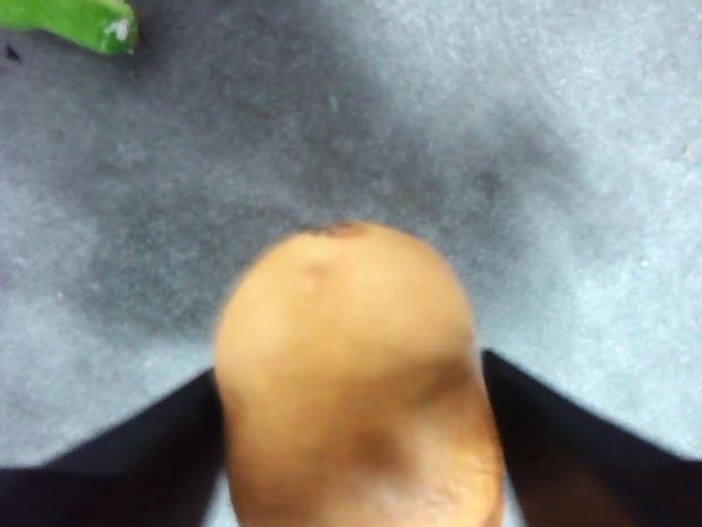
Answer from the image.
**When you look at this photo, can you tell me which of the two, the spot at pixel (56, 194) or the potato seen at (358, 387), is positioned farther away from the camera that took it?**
The spot at pixel (56, 194)

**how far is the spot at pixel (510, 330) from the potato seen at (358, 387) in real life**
7.1 cm

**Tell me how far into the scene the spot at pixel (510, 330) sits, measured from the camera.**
14.5 cm

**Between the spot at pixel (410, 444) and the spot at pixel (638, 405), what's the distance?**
9.6 cm

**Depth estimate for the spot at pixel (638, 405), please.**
15.0 cm

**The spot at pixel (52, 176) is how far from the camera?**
13.5 cm

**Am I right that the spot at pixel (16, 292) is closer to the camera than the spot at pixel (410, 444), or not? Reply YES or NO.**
NO

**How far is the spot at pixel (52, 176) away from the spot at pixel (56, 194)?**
0.5 cm

